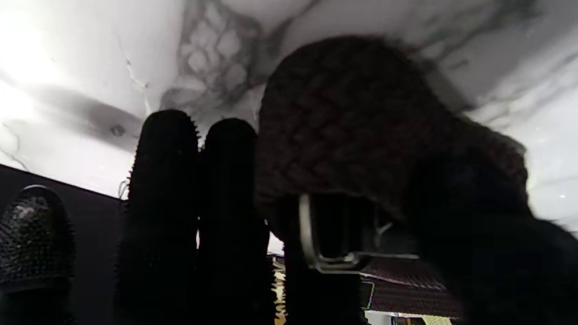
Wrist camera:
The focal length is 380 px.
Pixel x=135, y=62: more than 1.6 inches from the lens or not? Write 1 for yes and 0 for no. 1
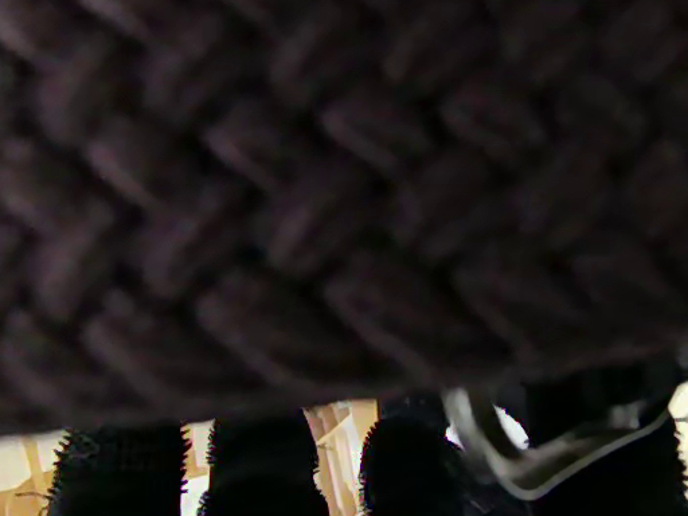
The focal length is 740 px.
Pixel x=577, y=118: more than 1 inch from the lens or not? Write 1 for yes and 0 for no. 1
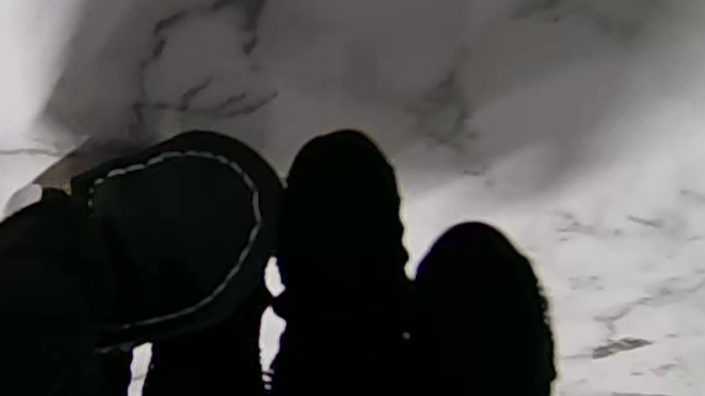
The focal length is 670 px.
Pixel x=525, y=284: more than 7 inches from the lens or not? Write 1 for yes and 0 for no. 0
